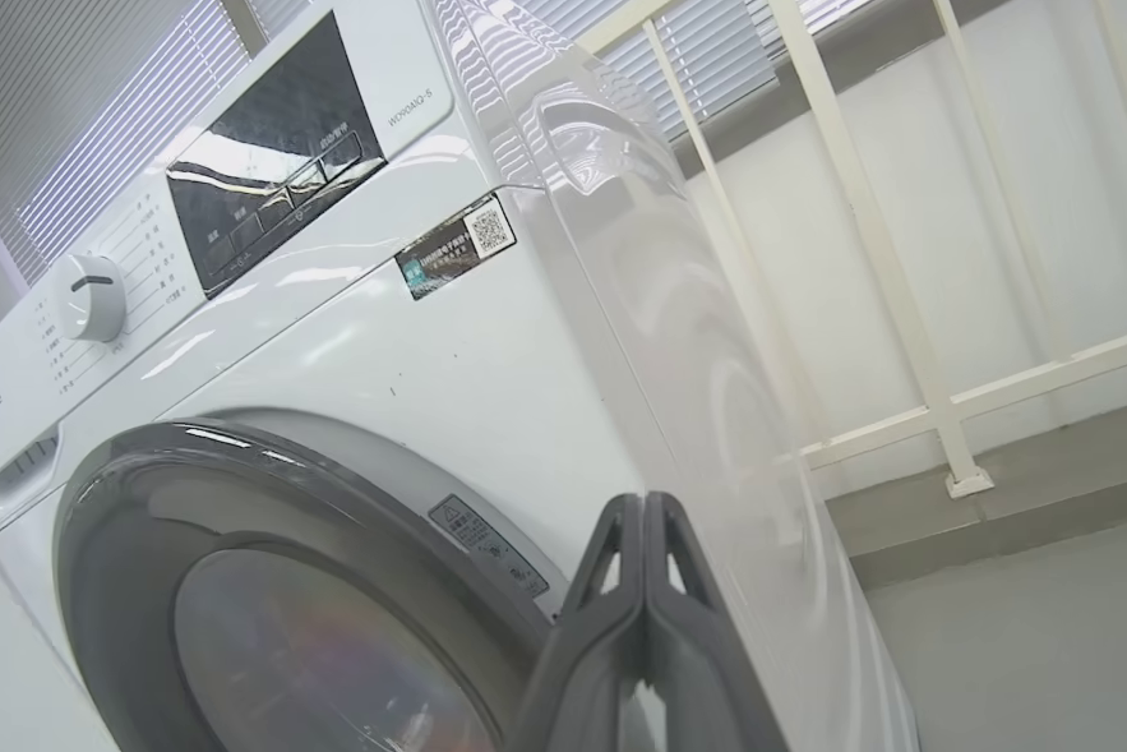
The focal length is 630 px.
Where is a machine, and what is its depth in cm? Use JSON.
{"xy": [377, 342], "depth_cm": 32.8}
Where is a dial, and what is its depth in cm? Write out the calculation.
Location: (88, 281)
Edges: (78, 255), (100, 341)
Size in pixels = sqrt((100 - 78)^2 + (341 - 255)^2) = 89 px
Physical size ≈ 5.1 cm
Depth = focal length * physical size / size in pixels = 630 * 5.1 / 89 = 36.1 cm
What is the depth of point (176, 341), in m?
0.371
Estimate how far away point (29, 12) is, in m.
1.409
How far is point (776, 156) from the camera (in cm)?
116.8
